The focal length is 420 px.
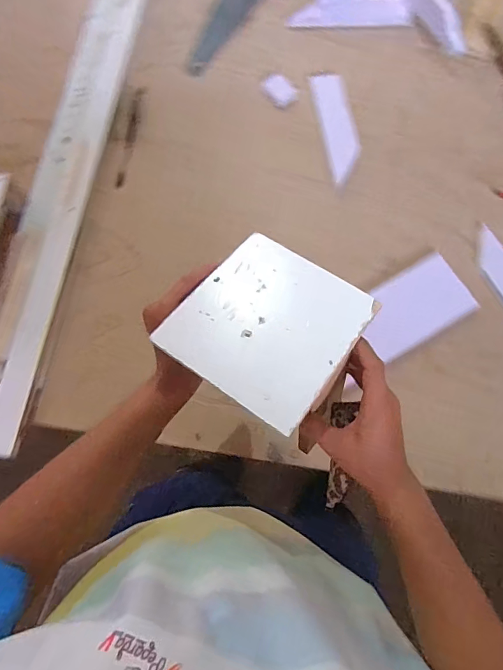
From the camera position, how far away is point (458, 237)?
77.2 centimetres

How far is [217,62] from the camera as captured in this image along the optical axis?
0.889 metres

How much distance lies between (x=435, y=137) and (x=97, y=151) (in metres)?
0.659

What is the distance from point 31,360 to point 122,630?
1.918 feet

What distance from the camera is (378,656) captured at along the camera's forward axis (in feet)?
1.091

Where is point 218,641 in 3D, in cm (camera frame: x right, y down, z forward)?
(-2.0, 18.5, 25.9)

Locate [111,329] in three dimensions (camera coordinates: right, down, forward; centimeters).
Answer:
(-25.3, -1.1, 76.5)

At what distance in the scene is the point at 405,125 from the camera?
2.703 feet

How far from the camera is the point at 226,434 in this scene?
2.336ft

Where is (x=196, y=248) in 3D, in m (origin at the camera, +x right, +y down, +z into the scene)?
(-0.104, -0.165, 0.798)

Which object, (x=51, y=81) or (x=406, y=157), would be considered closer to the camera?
(x=406, y=157)

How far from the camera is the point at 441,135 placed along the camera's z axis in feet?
2.653

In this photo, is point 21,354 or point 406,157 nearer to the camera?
point 21,354

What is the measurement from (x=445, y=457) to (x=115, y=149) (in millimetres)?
828

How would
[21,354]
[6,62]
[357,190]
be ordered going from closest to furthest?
1. [21,354]
2. [357,190]
3. [6,62]

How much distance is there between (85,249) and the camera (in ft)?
2.536

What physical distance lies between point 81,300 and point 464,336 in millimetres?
677

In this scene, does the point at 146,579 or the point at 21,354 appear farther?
the point at 21,354

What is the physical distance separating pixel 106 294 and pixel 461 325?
2.076ft

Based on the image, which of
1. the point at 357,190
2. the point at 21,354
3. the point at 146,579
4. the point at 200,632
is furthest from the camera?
the point at 357,190

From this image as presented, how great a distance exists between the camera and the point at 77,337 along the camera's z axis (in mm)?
748

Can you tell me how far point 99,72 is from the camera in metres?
0.858

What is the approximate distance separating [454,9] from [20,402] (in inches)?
45.17
